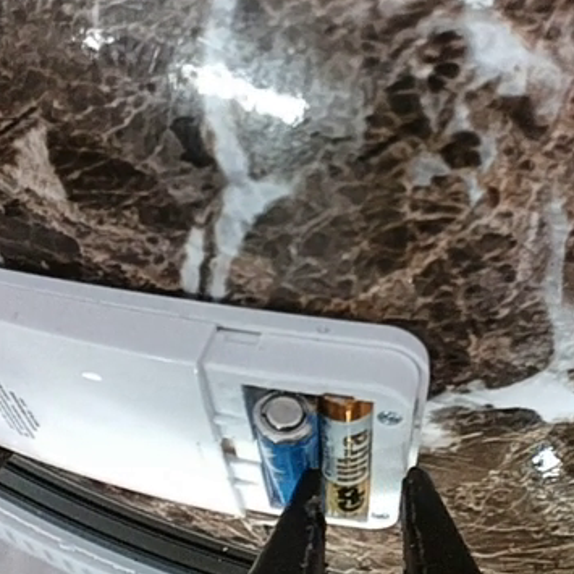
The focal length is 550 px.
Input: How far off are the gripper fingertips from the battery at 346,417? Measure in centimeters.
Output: 2.1 cm
